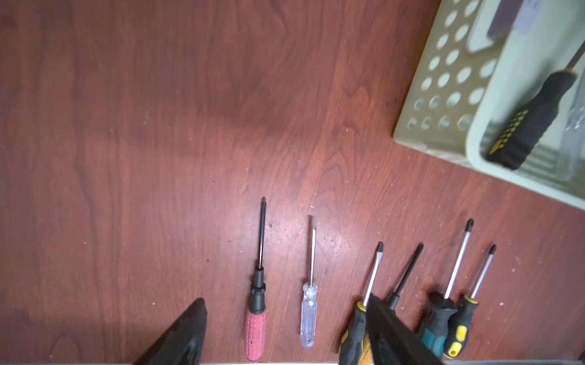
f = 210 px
What is the projected distance from the fingertips to the loose screwdrivers near (255, 331) along the approach direction, in cm? 6.2
How far does the loose screwdrivers near (255, 331) sit to either side of the jaws, in cm? left by 3.4
As seen by the hand camera, should the hand move up or down to line up on the loose screwdrivers near (255, 331)? down
